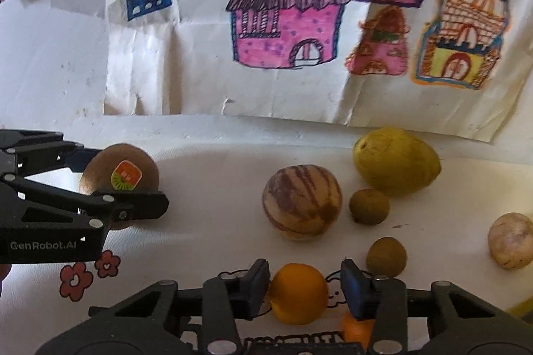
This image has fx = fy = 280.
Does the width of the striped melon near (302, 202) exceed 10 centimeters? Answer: No
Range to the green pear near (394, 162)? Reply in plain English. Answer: From where the picture was taken, the green pear near (394, 162) is about 19.4 centimeters away.
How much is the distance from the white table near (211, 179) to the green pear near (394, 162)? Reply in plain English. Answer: A straight line from the white table near (211, 179) to the green pear near (394, 162) would be 14.0 centimeters long.
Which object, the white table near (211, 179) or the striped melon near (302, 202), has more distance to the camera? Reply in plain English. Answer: Between the white table near (211, 179) and the striped melon near (302, 202), the one lying at greater depth is the white table.
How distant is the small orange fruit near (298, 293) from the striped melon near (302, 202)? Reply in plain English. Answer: Straight-line distance, the striped melon near (302, 202) to the small orange fruit near (298, 293): 5.1 centimeters.
